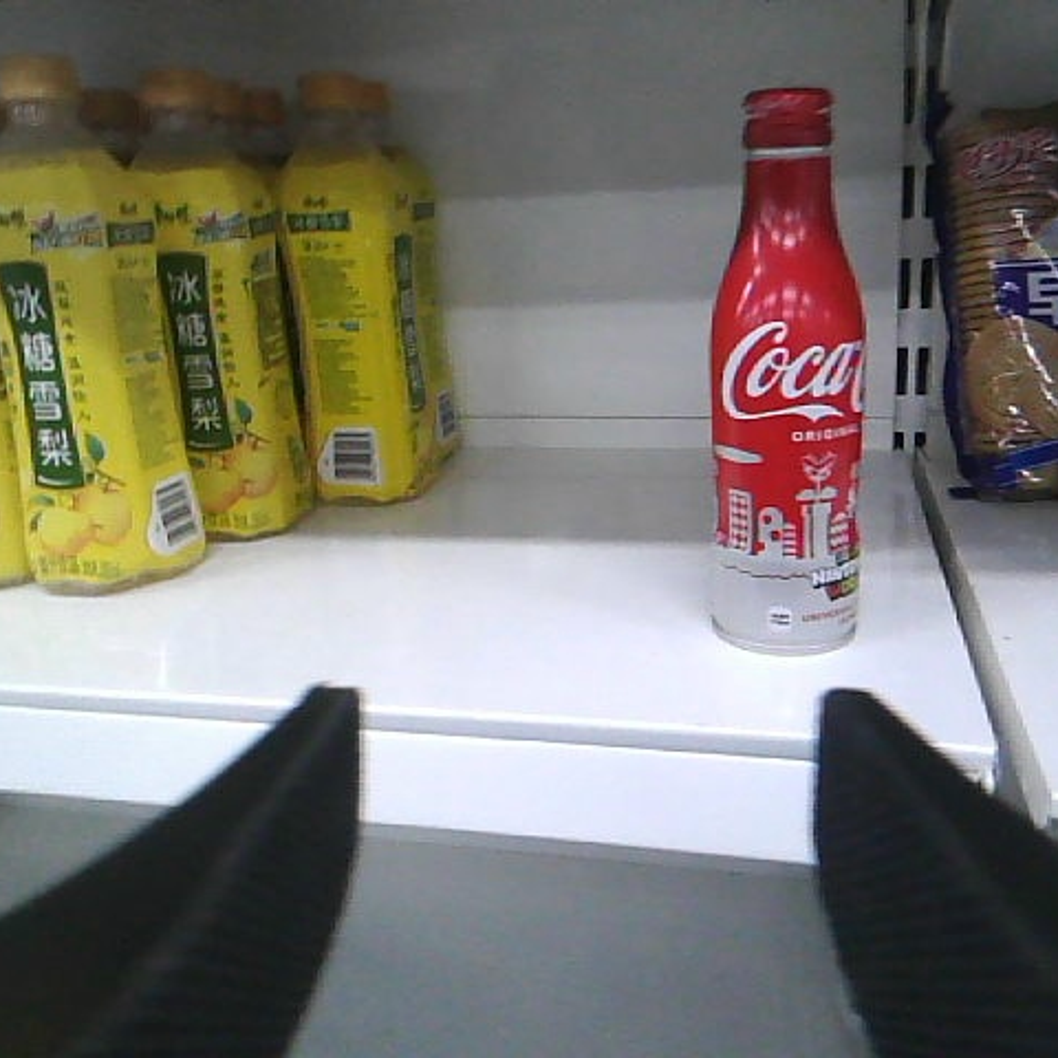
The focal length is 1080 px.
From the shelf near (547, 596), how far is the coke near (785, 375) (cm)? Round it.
They're about 13 cm apart.
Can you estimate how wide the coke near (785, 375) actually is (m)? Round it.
Best guess: 0.05 m.
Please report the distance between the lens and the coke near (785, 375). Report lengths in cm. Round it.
35 cm.
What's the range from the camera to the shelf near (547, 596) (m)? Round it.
0.42 m.
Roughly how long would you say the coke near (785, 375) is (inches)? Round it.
I'd guess 7 in.
